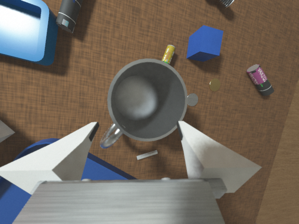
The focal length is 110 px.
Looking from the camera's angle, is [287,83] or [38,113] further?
[287,83]

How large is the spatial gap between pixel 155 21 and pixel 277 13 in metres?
0.268

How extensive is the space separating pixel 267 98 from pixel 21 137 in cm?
47.3

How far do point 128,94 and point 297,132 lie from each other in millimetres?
2727

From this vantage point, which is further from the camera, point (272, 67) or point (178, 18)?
point (272, 67)

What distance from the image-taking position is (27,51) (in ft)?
0.477

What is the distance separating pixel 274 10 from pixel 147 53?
11.21 inches

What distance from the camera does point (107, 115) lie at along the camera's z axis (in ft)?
0.605

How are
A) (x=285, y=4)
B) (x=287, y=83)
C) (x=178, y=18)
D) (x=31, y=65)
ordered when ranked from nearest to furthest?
(x=31, y=65), (x=178, y=18), (x=285, y=4), (x=287, y=83)

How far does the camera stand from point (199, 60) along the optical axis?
206 mm

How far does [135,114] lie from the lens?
7.53 inches

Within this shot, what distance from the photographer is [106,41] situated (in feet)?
0.551

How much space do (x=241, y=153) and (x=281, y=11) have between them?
0.316 meters

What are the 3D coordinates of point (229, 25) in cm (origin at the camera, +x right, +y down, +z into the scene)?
(14.9, -16.2, 21.3)

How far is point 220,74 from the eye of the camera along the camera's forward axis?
225 mm

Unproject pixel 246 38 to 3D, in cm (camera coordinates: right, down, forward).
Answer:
(19.3, -14.6, 22.7)

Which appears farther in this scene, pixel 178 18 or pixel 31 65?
pixel 178 18

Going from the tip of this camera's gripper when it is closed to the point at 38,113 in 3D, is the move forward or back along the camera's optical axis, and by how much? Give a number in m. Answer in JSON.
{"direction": "forward", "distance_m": 0.060}

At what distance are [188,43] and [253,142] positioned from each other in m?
0.281

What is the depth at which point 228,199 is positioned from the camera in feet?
0.943

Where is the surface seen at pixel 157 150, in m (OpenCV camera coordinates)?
(0.015, 0.073, 0.216)

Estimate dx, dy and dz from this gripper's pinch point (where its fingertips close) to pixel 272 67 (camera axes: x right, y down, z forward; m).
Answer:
(0.284, -0.109, 0.153)

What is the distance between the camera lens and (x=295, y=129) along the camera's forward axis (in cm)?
169.2

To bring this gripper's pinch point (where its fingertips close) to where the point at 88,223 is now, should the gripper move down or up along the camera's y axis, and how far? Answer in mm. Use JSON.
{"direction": "down", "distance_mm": 25}

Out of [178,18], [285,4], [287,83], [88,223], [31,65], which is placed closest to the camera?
[88,223]

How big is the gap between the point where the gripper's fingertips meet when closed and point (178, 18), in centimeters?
19.4

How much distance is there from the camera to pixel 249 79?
245 millimetres
